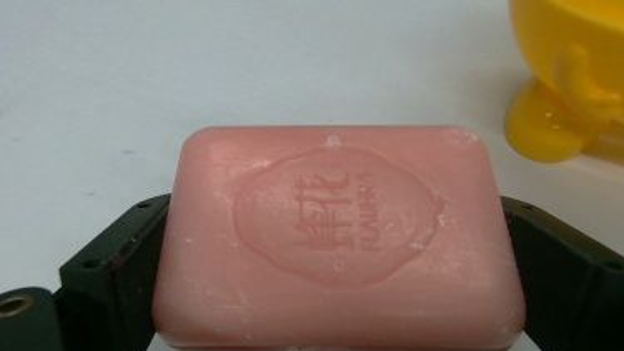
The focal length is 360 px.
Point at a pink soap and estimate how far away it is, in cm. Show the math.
Location: (336, 252)
Endpoints: (165, 239), (508, 239)
Size in pixels = 508 − 165 = 343 px
True size ≈ 7.1 cm
Distance from the camera = focal length × true size ÷ size in pixels = 360 × 7.1 ÷ 343 = 7.5 cm
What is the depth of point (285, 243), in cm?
7.3
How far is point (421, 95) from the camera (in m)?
0.156
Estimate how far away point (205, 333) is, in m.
0.068
